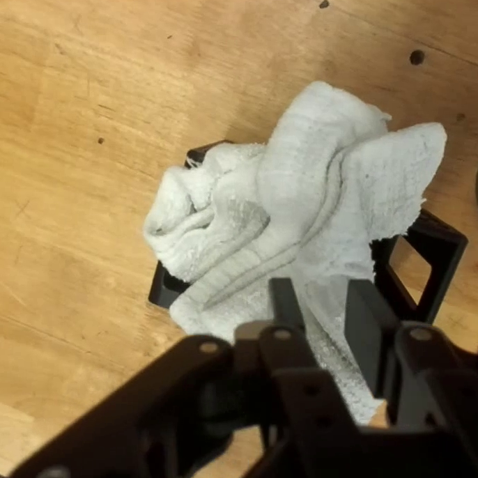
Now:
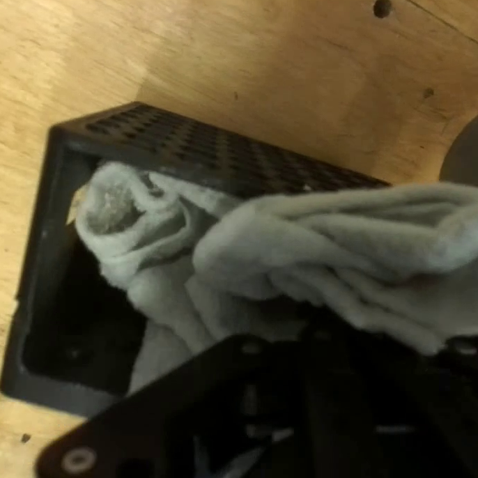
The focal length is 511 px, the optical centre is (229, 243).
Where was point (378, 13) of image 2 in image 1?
[414, 62]
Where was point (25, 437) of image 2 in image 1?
hidden
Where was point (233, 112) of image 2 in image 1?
hidden
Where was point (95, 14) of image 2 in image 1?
[208, 85]
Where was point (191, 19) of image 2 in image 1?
[273, 81]
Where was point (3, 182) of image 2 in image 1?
[151, 202]
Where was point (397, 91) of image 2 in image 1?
[434, 118]
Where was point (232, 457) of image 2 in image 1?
on the gripper
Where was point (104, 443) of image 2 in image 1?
on the gripper
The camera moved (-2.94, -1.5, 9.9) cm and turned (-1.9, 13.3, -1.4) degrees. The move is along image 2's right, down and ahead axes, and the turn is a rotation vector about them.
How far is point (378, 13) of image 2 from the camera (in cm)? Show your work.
Same point in image 1: (414, 62)
Lens distortion: small
Without the rotation = (414, 62) rotated by (1.9, -13.3, 1.4) degrees = (294, 56)
Disparity in x = 294 - 378 = -84 px
Pixels from centre = 294 - 229 = 65 px
Depth = (focal length * move right - pixels from centre * move ahead) / disparity = (511 * (-2.94) - 65 * 9.9) / (-84) = (-1502.34 - 643.5) / (-84) = -2145.84 / (-84) = 25.5 cm
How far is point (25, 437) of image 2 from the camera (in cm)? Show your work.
Same point in image 1: hidden, so can't triangulate
Depth by eye ~ 29.8 cm
